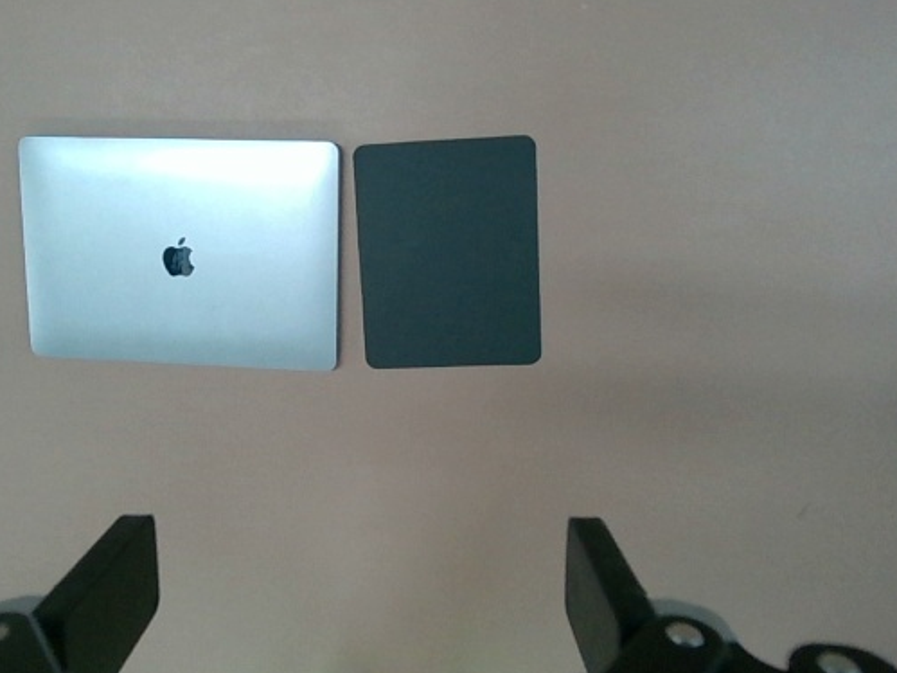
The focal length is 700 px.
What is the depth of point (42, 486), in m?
0.705
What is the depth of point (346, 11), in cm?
61.2
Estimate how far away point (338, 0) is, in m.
0.611
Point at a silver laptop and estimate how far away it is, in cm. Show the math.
Position in the image: (177, 251)
Opposite edges: (26, 251), (337, 256)
Apparent size = sqrt((337 - 26)**2 + (256 - 251)**2) = 311 px
Actual size ~ 30.3 cm
Distance = focal length * actual size / apparent size = 700 * 30.3 / 311 = 68.2 cm
